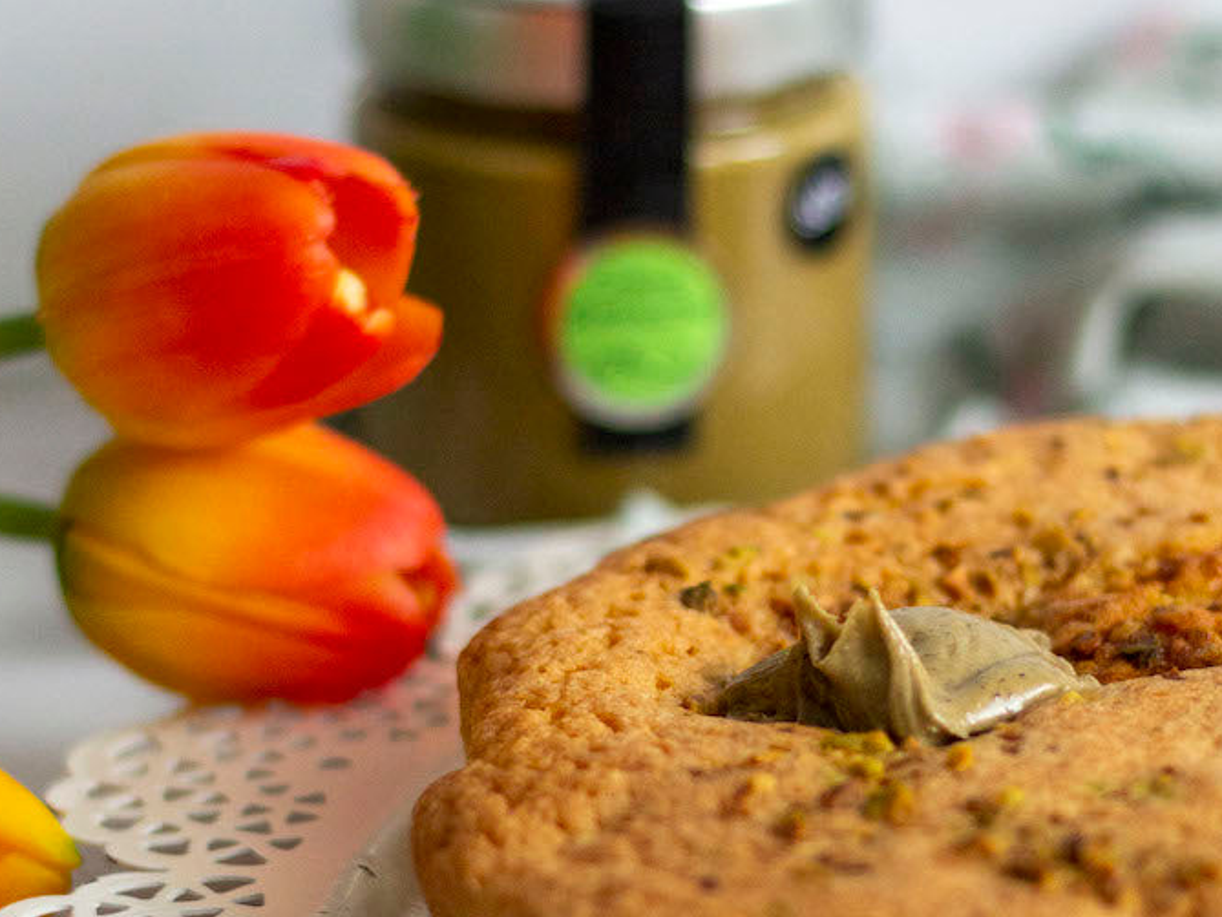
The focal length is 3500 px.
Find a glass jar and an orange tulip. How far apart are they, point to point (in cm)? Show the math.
Glass jar: at (621, 192), depth ~ 49.0 cm
Orange tulip: at (231, 285), depth ~ 39.9 cm
Gap across the image ~ 4.8 cm
Depth gap = 49.0 - 39.9 = 9.1 cm
Total distance = sqrt(gap across the image**2 + depth gap**2) = sqrt(4.8**2 + 9.1**2) = 10.3 cm
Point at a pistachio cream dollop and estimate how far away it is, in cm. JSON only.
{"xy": [903, 673], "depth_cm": 36.9}
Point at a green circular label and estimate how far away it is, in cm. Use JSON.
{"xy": [638, 331], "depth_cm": 49.9}
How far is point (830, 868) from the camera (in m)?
0.346
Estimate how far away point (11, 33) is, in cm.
58.9
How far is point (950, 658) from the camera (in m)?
0.375
